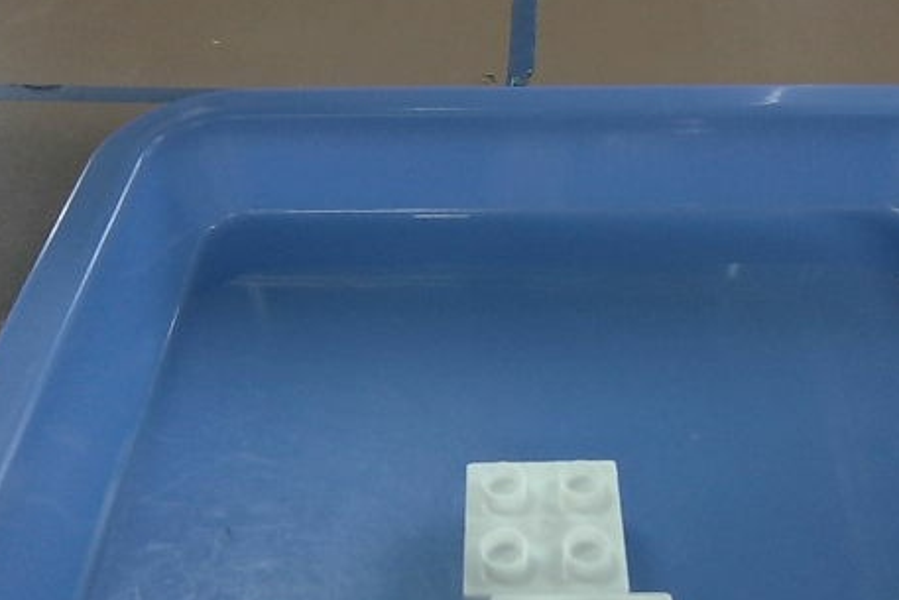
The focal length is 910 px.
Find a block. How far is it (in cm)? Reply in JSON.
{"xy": [541, 520], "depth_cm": 18.5}
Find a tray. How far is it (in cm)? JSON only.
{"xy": [839, 317], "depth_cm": 25.3}
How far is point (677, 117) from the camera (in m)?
0.268
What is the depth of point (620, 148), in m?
0.273
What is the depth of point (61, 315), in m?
0.217
